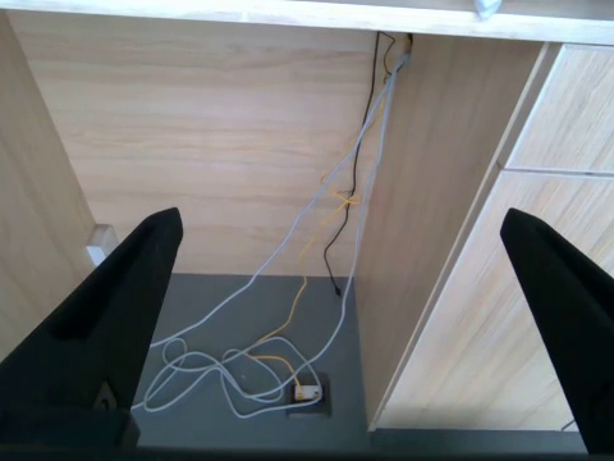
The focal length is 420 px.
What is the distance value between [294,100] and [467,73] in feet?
1.346

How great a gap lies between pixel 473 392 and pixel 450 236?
37.6 centimetres

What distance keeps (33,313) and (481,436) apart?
929 mm

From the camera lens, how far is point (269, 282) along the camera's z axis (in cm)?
117.5

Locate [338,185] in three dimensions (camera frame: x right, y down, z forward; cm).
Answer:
(7.2, -9.9, 96.5)

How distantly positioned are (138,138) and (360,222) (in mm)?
525

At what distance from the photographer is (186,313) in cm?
111.7

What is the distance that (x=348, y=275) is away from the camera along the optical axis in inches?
46.64

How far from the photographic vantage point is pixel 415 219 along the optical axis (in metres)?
0.656

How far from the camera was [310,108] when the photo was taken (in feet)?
2.786

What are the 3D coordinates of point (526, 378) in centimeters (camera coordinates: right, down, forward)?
(36.4, 24.5, 70.1)

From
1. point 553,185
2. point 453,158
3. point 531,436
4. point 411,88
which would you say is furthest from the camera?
point 531,436

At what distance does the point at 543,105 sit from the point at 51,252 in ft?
2.980

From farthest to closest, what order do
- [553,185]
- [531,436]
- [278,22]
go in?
[531,436] → [553,185] → [278,22]

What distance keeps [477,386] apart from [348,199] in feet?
1.534

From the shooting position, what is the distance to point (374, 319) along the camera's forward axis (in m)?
0.908

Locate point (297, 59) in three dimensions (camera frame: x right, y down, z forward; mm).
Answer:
(-16, -306, 784)

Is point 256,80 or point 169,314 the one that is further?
point 169,314

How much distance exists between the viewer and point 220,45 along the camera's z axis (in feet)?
2.533

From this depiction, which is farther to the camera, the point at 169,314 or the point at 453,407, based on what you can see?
the point at 169,314

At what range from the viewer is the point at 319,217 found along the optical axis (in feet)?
3.407

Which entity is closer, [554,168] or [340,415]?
[554,168]

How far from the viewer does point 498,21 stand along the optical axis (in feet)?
1.056
